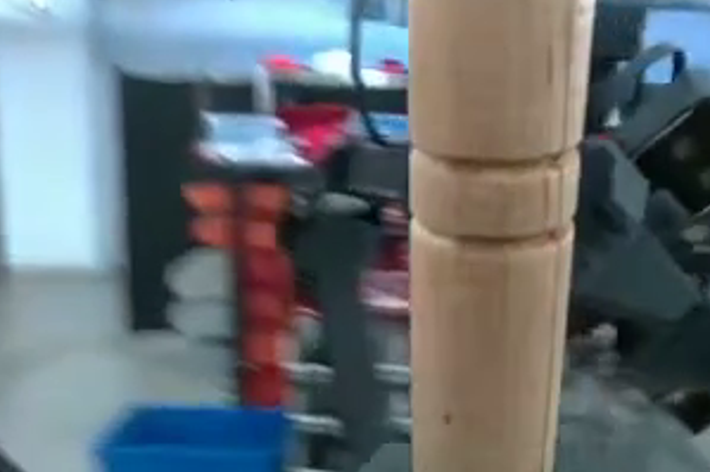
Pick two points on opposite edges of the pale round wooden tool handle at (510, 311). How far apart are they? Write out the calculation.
Physical size ≈ 1.6 cm
Endpoints: (414, 311), (566, 311)
Size in pixels = 566 - 414 = 152 px
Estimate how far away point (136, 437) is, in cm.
257.3
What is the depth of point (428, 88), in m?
0.07
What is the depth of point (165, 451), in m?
2.28
